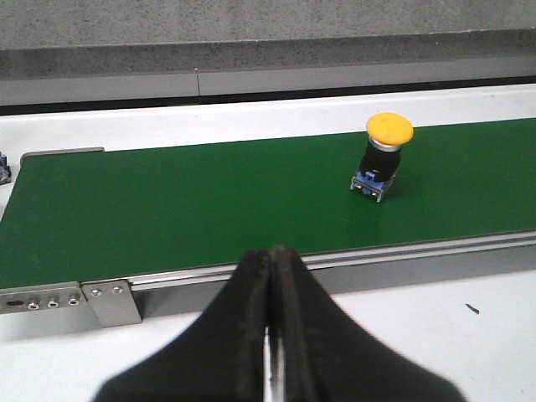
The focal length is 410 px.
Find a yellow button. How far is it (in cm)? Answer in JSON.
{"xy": [389, 129], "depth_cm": 32.6}
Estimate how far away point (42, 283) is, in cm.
30.8
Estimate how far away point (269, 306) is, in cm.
10.5
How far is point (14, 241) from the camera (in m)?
0.334
